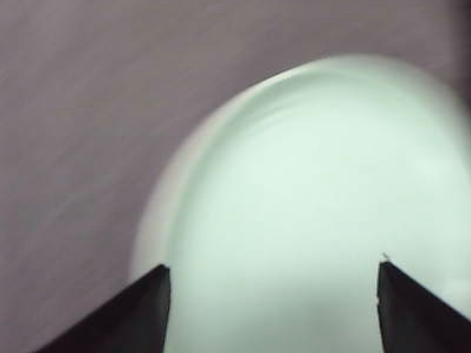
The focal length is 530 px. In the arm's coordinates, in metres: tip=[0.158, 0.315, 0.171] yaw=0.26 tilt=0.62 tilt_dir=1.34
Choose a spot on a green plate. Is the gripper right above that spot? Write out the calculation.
Green plate: pixel (341, 239)
Going straight down, the gripper lands at: (179, 259)
Gap right in the picture ~ 0.088 m
Gap up in the picture ~ 0.011 m
Picture right, in the arm's axes = (cos(yaw), sin(yaw)) = (cos(0.26), sin(0.26)) = (0.966, 0.257)
Picture up, in the arm's axes = (-sin(yaw), cos(yaw)) = (-0.257, 0.966)
Move = gap right * picture right + gap up * picture up = 0.088 * (0.966, 0.257) + 0.011 * (-0.257, 0.966) = (0.082, 0.033) m
Target = tip + move = (0.158, 0.315) + (0.082, 0.033) = (0.240, 0.348) m
Length of the move = sqrt(0.082**2 + 0.033**2) = 0.088 m
Lined up (within 0.02 m)? 0.088 >= 0.02, so no
